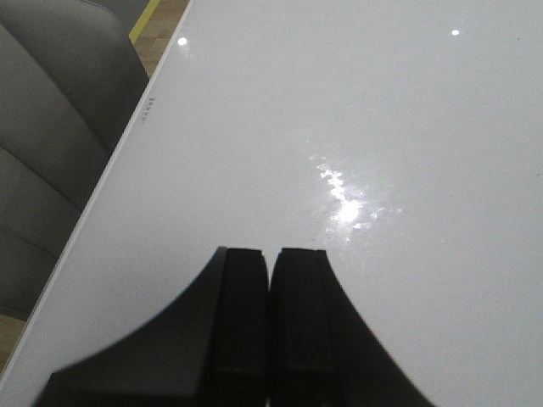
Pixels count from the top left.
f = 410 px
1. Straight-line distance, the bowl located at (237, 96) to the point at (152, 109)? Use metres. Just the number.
no bowl visible
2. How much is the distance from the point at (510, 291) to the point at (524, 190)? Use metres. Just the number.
0.107
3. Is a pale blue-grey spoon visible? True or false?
false
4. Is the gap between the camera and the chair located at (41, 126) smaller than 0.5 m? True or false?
false
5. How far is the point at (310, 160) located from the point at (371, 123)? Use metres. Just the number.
0.085
